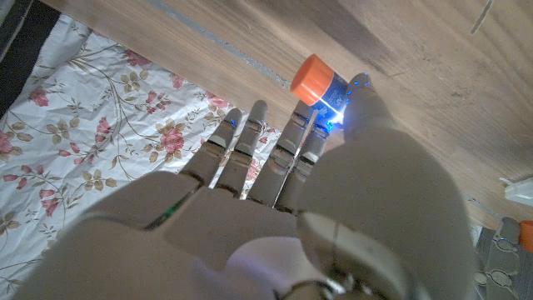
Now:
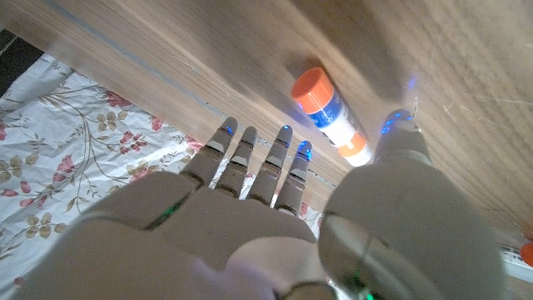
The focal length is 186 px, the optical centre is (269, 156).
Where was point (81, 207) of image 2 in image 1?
[123, 164]
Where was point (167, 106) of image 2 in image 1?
[186, 57]
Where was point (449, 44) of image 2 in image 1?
out of view
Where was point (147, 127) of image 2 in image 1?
[169, 86]
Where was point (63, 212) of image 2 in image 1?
[110, 169]
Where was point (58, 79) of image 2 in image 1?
[79, 41]
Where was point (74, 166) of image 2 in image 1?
[110, 127]
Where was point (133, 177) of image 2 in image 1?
[163, 136]
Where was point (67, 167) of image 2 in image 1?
[105, 129]
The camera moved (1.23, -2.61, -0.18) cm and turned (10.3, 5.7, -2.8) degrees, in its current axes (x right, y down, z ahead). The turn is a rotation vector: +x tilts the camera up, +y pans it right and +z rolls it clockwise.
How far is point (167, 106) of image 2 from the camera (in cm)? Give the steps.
In image 1: (186, 57)
Lens distortion: small, but non-square pixels can throw off triangulation
Estimated depth ≈ 34.8 cm
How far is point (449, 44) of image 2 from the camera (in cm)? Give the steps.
In image 1: out of view, so can't triangulate
Estimated depth ≈ 9.0 cm
